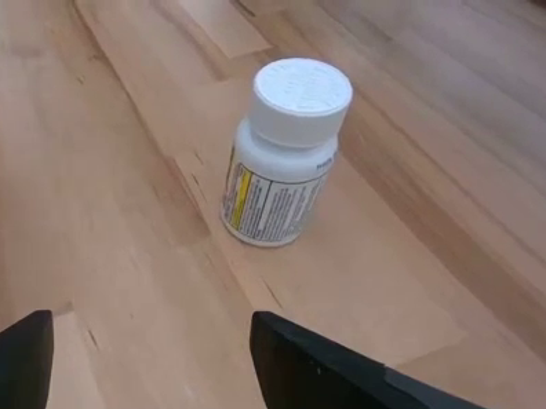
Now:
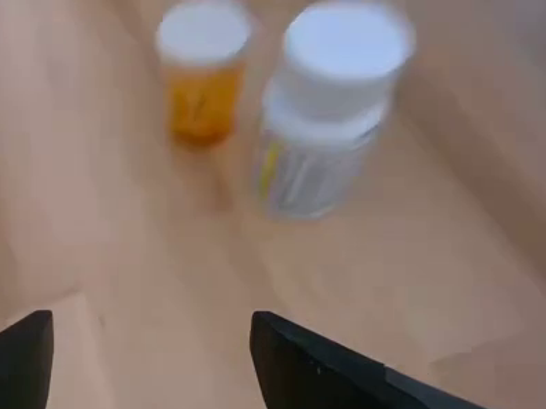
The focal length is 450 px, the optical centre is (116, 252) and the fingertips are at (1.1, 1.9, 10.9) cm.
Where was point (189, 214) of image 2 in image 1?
[171, 242]
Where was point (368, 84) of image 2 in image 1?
[324, 119]
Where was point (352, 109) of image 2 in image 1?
[312, 140]
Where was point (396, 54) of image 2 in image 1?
[343, 95]
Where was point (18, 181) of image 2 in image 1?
[12, 212]
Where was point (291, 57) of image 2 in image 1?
[260, 96]
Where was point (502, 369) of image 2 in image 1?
[454, 373]
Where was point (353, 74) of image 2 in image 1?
[311, 110]
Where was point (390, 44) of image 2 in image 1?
[339, 87]
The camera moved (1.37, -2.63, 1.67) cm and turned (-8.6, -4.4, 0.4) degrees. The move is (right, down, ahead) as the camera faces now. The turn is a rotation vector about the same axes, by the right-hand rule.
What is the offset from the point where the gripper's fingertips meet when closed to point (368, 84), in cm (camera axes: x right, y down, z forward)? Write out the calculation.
Match in image 1: (324, 119)
Lens distortion: small
Corrected for the turn = (324, 119) rotated by (8.6, 4.4, -0.4) degrees = (381, 32)
Parallax in y = 32 − 84 = -52 px
Pixels from centre = 32 − 252 = -220 px
Depth = (focal length × move down − pixels from centre × move ahead) ÷ parallax = (450 × (-2.63) − (-220) × 1.67) ÷ (-52) = (-1183.5 − (-367.4)) ÷ (-52) = -816.1 ÷ (-52) = 15.7 cm
Right of the camera ≈ 9.0 cm
Down from the camera ≈ -5.9 cm
From the fingertips = (right, down, depth) − fingertips = (9.0, -5.9, 15.7) − (1.1, 1.9, 10.9) = (7.9, -7.8, 4.8) cm
Would the fingertips close on that exact spot? no
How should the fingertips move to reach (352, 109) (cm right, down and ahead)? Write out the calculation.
Match in image 1: (312, 140)
Lens distortion: small
Corrected for the turn = (312, 140) rotated by (8.6, 4.4, -0.4) degrees = (365, 57)
Parallax in y = 57 − 109 = -52 px
Pixels from centre = 57 − 252 = -195 px
Depth = (focal length × move down − pixels from centre × move ahead) ÷ parallax = (450 × (-2.63) − (-195) × 1.67) ÷ (-52) = (-1183.5 − (-325.65)) ÷ (-52) = -857.85 ÷ (-52) = 16.5 cm
Right of the camera = (x − centre x) × depth ÷ focal length = (352 − 116) × 16.5 ÷ 450 = 8.7 cm
Down from the camera = (y − centre y) × depth ÷ focal length = (109 − 252) × 16.5 ÷ 450 = -5.2 cm
From the fingertips = (right, down, depth) − fingertips = (8.7, -5.2, 16.5) − (1.1, 1.9, 10.9) = (7.6, -7.1, 5.6) cm
Would the fingertips close on that exact spot? no
